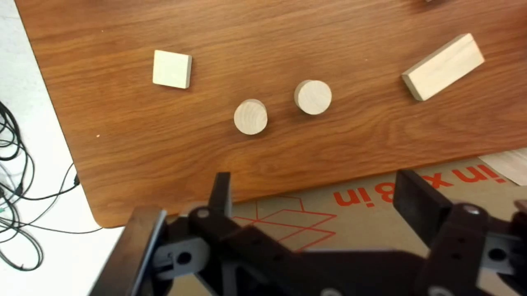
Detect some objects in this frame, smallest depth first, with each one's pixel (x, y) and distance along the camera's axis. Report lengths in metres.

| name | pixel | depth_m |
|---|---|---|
| wooden cylinder | [313, 97] | 0.252 |
| rectangular wooden block | [459, 57] | 0.257 |
| wooden cylinder | [250, 117] | 0.264 |
| square wooden block | [172, 69] | 0.267 |

